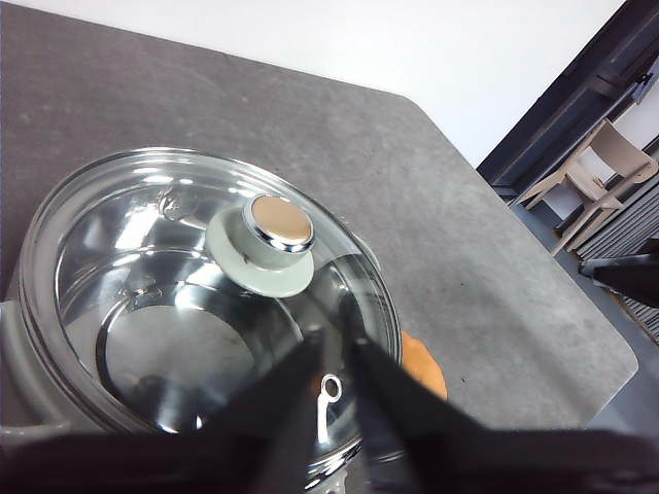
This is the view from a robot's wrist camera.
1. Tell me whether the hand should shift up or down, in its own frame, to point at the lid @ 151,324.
Down.
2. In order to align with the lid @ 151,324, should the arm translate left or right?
Left.
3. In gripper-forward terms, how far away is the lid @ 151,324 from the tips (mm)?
219mm.
